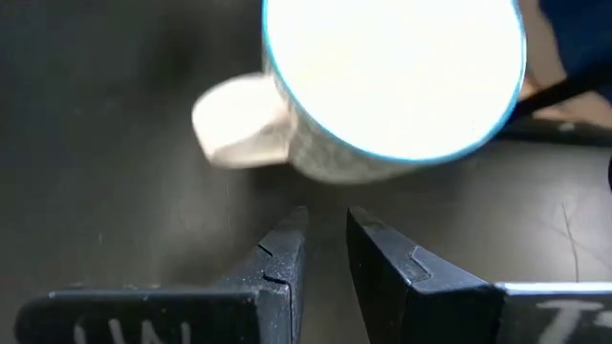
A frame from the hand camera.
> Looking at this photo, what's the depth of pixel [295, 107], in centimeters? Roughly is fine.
8 centimeters
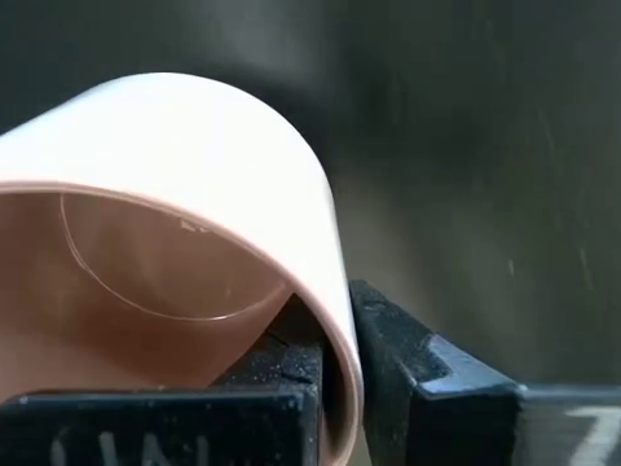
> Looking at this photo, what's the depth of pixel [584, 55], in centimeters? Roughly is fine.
15 centimeters
